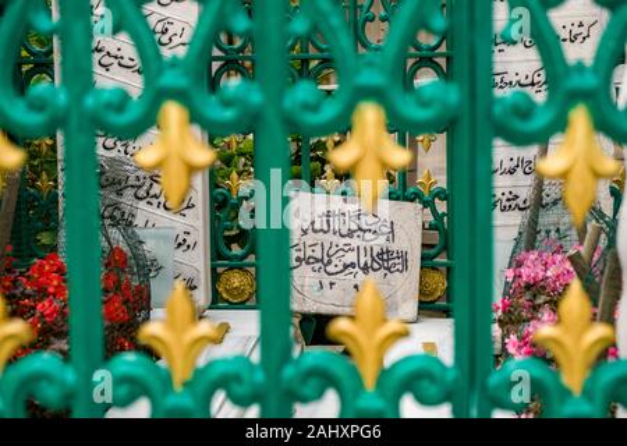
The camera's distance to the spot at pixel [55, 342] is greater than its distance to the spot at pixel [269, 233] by 0.84 metres.
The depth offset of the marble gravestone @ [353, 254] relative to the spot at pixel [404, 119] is 1.65 metres.
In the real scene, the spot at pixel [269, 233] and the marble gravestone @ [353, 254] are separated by 1.63 metres, point to point.
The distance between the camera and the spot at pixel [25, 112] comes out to 1.46 metres.
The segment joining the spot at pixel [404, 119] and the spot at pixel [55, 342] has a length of 1.09 metres.
